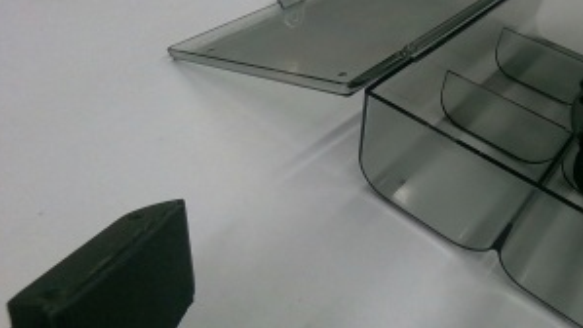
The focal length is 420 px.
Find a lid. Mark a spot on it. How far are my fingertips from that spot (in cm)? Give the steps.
Where the fingertips would meet: pixel (391, 215), depth ≈ 11.4 cm
Lid: pixel (277, 51), depth ≈ 22.8 cm
Forward = object depth − fingertip depth = 22.8 − 11.4 = 11.4 cm
Right of the fingertips ≈ -5.1 cm
Down from the fingertips ≈ -8.1 cm
Distance = √(forward² + right² + down²) = √(11.4² + (-5.1)² + (-8.1)²) = 14.9 cm
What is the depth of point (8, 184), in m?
0.161
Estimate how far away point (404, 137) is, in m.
0.142
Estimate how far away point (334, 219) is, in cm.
16.4
